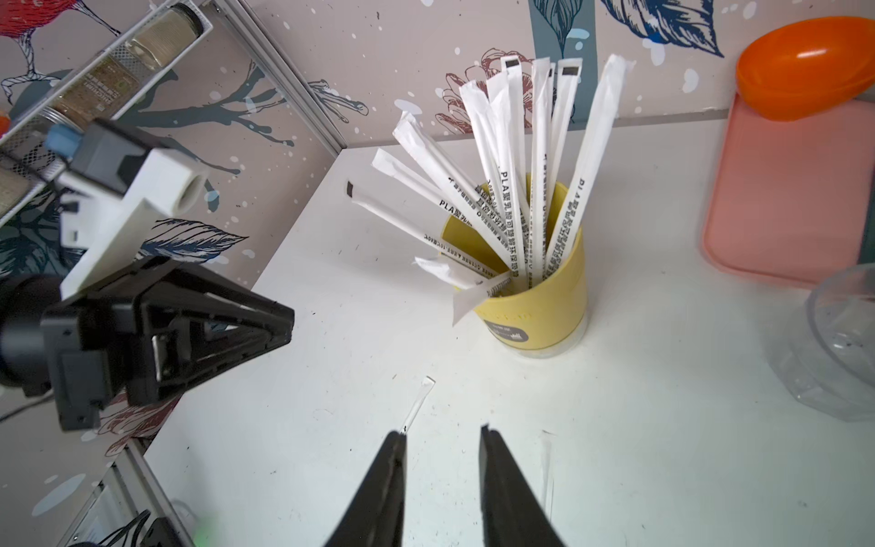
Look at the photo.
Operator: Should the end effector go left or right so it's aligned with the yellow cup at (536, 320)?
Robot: Right, judging by the image.
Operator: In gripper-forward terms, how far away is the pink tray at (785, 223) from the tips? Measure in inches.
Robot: Close to 9.0 in.
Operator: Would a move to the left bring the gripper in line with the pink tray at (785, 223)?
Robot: no
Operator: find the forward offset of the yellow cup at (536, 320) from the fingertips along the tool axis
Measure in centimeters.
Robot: Close to 14.2 cm.
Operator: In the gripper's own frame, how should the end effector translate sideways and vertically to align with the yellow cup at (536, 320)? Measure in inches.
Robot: Move 3.0 in right and 2.2 in down.
